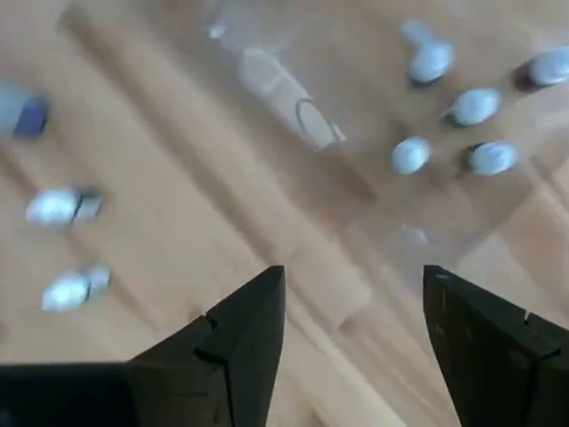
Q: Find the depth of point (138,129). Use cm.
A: 27.0 centimetres.
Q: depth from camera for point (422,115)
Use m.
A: 0.236 metres.
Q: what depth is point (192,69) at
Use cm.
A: 25.9 centimetres.
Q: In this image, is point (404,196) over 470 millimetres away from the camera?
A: No.
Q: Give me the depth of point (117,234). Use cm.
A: 28.2 centimetres.
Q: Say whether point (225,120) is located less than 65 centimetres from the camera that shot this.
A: Yes.
